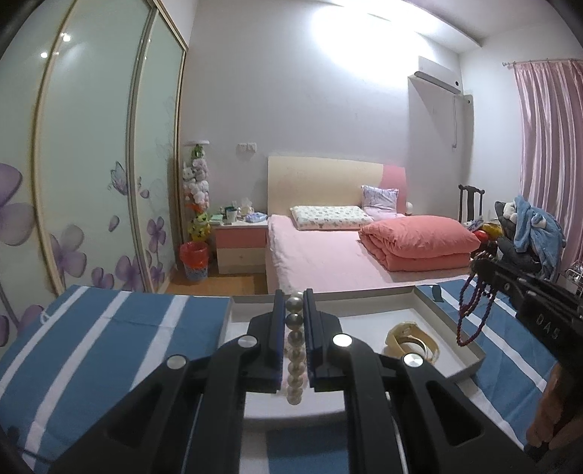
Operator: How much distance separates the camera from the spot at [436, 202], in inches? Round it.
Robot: 97 in
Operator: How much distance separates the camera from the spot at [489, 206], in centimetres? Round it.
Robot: 203 cm
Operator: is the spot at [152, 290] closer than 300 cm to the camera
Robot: yes
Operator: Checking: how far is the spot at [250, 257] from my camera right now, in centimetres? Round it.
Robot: 197 cm
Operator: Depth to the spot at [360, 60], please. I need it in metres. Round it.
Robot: 1.88 m
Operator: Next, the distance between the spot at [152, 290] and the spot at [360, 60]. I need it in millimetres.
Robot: 2921 mm
